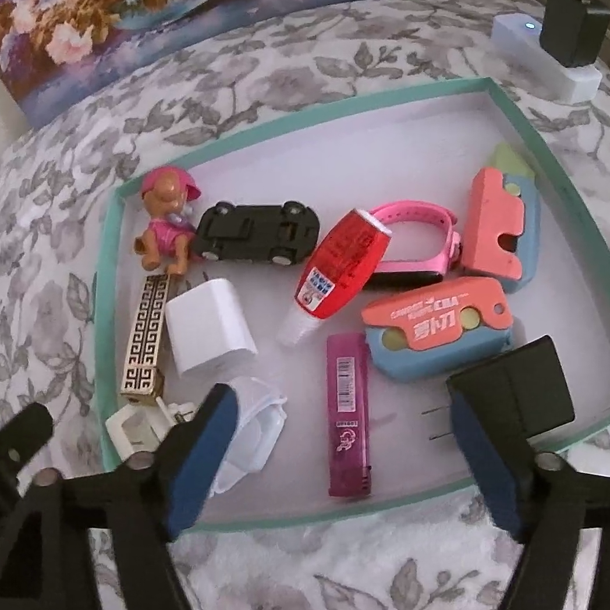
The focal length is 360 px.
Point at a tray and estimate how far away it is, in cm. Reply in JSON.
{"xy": [420, 144], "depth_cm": 22.2}
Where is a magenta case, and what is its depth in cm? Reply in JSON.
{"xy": [349, 440], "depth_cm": 15.5}
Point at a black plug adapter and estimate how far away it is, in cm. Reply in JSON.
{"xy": [568, 46], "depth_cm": 19.0}
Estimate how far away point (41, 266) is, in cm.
25.2
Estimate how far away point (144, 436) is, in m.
0.156
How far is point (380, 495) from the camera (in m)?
0.152
